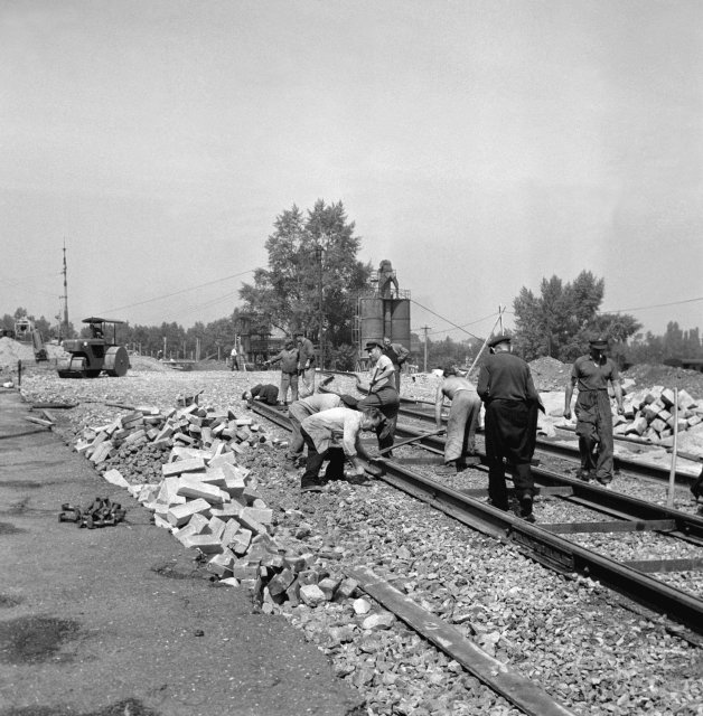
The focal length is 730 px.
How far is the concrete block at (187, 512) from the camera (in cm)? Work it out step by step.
Opposite edges: (168, 521), (205, 500)
Real span ≈ 38.3 cm
Apparent span = √((205 - 168)² + (521 - 500)²) = 43 px
Distance = focal length × real span / apparent span = 730 × 38.3 / 43 = 650.2 cm
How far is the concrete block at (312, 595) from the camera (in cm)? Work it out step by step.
Opposite edges: (299, 595), (325, 595)
Real span ≈ 17.1 cm
Apparent span = 325 - 299 = 26 px
Distance = focal length × real span / apparent span = 730 × 17.1 / 26 = 480.1 cm
